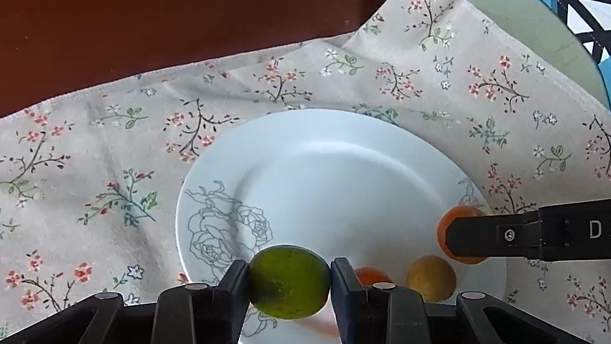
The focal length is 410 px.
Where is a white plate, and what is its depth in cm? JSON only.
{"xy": [330, 183], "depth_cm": 27.1}
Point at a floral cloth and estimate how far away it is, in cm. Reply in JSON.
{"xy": [49, 205], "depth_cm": 22.2}
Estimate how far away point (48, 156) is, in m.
0.247
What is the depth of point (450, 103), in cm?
36.6
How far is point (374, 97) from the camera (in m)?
0.360
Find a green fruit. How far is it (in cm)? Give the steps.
Position in the image: (287, 277)
Endpoints: (289, 246), (289, 318)
Size in pixels = 318 - 246 = 72 px
True size ~ 2.6 cm
Distance = focal length * true size / size in pixels = 410 * 2.6 / 72 = 14.8 cm
